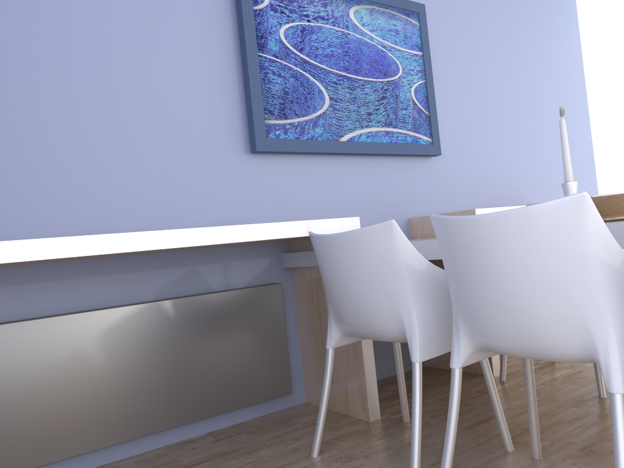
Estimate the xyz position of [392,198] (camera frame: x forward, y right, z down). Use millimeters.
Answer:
(3018, 447, -199)

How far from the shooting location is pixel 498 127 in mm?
3643

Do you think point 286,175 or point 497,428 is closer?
point 497,428

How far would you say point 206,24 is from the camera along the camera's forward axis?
243 centimetres

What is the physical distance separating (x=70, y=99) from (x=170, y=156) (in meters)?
0.43

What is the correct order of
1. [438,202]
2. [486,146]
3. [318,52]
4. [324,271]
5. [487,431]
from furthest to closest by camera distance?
[486,146] > [438,202] > [318,52] > [487,431] > [324,271]

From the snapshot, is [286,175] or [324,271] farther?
[286,175]

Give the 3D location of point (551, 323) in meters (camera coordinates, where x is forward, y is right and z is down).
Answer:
(1.22, 0.54, 0.20)

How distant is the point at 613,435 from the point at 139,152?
1.88 meters

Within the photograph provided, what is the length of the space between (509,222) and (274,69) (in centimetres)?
164

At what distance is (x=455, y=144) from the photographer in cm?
337

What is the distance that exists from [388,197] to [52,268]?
1.74 meters

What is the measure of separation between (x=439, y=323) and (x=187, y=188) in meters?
1.23

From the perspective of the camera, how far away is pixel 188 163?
2330 mm

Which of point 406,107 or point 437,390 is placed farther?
point 406,107

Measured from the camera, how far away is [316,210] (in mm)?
2708

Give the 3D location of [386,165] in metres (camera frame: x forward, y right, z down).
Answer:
(3.01, 0.42, -0.38)

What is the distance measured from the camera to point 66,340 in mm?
1922

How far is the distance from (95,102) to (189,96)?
0.40m

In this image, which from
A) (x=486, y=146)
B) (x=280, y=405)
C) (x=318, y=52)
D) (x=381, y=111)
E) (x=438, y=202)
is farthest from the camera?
(x=486, y=146)

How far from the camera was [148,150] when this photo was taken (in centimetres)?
223

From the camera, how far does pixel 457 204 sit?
10.9 ft

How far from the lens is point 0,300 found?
1.88 meters
